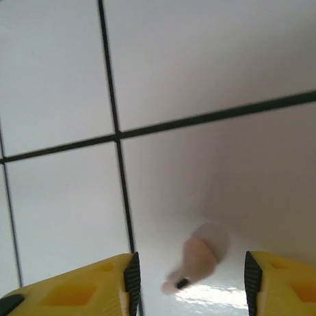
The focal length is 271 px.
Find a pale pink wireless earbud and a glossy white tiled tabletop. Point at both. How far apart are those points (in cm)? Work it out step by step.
Pale pink wireless earbud: at (196, 263), depth: about 11.5 cm
Glossy white tiled tabletop: at (254, 68), depth: about 9.8 cm
Gap in the image plane: about 8.0 cm
Depth gap = 11.5 - 9.8 = 1.7 cm
Straight-line distance = sqrt(gap in the image plane^2 + depth gap^2) = sqrt(8.0^2 + 1.7^2) = 8.2 cm
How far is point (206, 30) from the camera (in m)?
0.106
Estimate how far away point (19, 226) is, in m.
0.174
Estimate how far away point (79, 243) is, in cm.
14.9
